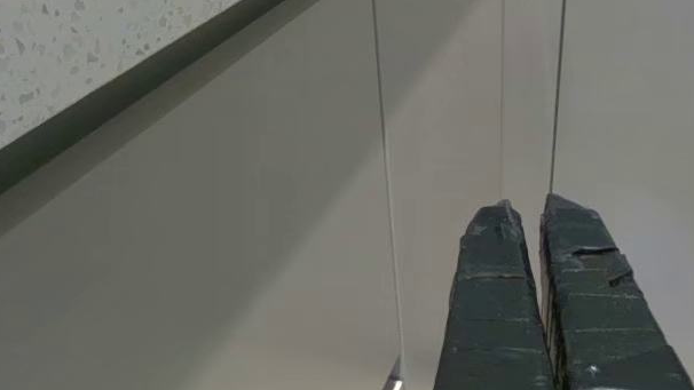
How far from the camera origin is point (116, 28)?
204 millimetres

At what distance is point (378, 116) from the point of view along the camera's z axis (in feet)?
1.551

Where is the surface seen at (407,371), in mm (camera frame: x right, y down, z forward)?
(49, 146, 607)

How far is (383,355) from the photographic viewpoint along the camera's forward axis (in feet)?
1.750

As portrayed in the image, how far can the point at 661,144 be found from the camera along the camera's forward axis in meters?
0.782

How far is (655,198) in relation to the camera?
0.816 m

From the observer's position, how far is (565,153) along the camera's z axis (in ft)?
2.731

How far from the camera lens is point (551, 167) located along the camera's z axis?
847 millimetres

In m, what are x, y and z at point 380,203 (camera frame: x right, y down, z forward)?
(0.023, 0.006, 0.498)

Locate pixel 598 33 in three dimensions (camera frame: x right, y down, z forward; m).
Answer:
(0.257, -0.167, 0.751)

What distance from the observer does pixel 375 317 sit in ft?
1.671

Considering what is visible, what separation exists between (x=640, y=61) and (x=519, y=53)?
127 millimetres

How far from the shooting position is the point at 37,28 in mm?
179
